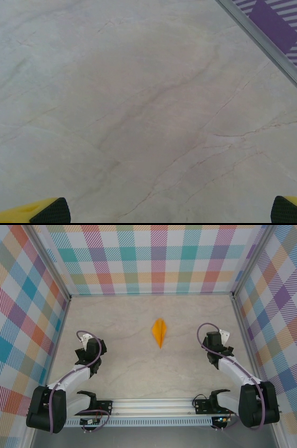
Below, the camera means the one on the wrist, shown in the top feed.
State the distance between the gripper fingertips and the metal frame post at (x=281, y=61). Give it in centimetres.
23.7 cm
